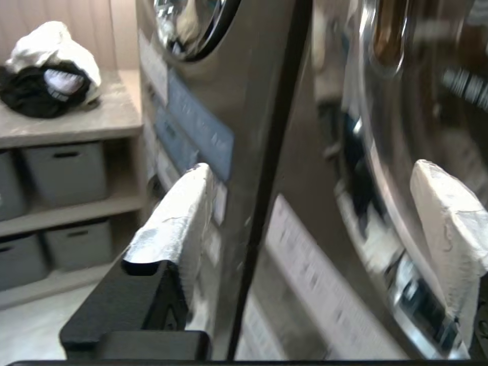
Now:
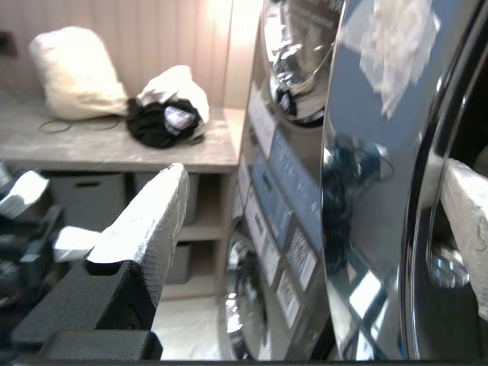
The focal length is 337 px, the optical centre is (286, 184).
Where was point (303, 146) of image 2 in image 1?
[197, 80]
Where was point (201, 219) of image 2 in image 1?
[116, 191]
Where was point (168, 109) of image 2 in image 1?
[47, 72]
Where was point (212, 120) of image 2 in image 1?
[105, 83]
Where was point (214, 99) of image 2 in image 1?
[104, 62]
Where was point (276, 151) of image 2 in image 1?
[172, 95]
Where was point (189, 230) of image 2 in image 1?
[105, 205]
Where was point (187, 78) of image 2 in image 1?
[65, 36]
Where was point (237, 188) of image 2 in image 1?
[146, 149]
